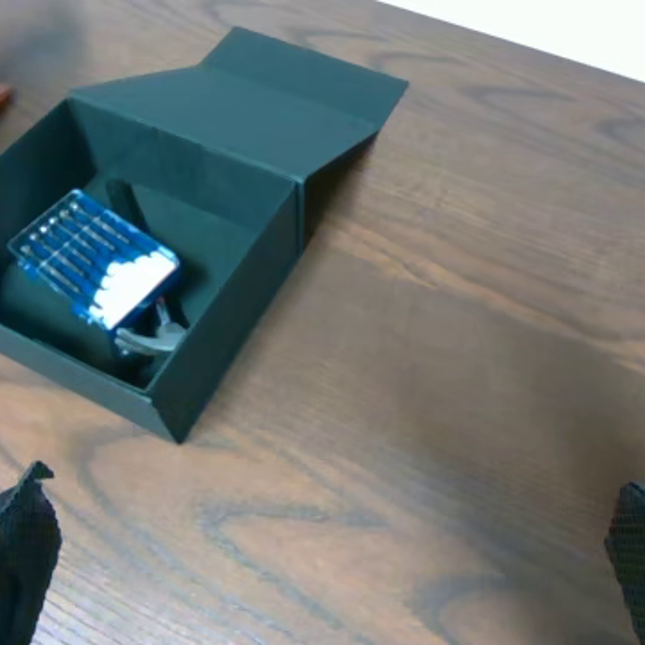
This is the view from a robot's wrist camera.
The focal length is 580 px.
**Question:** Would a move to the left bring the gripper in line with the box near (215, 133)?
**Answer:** yes

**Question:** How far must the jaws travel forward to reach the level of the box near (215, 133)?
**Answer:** approximately 38.0 cm

